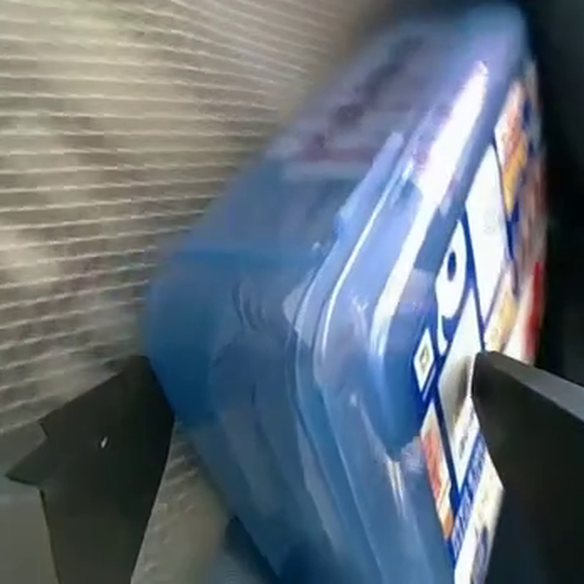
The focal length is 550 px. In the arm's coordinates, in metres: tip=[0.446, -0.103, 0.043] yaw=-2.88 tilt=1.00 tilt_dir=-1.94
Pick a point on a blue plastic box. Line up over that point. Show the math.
Blue plastic box: pixel (396, 299)
Going straight down, the gripper lands at: (329, 376)
Gap right in the picture ≈ -0.007 m (measured parallel to the ground, though from here the point appears right of the landing spot)
Gap up in the picture ≈ 0.008 m
Picture right, in the arm's axes = (cos(yaw), sin(yaw)) = (cos(-2.88), sin(-2.88)) = (-0.966, -0.259)
Picture up, in the arm's axes = (-sin(yaw), cos(yaw)) = (0.259, -0.966)
Move = gap right * picture right + gap up * picture up = -0.007 * (-0.966, -0.259) + 0.008 * (0.259, -0.966) = (0.009, -0.006) m
New position = tip + move = (0.446, -0.103) + (0.009, -0.006) = (0.455, -0.109) m
Length of the move = sqrt(0.009^2 + (-0.006)^2) = 0.011 m
Lined up already (within 0.02 m)? 0.011 < 0.02, so yes
